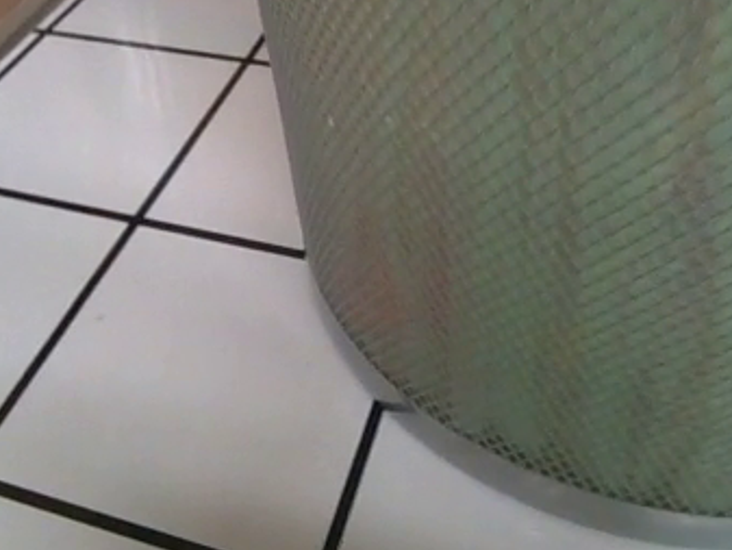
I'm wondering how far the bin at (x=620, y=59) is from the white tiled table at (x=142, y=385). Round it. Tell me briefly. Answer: Close to 0.17 metres.
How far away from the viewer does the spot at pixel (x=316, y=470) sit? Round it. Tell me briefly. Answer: Maybe 0.23 metres.
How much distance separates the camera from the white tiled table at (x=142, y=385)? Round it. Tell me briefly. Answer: Its depth is about 0.24 metres.
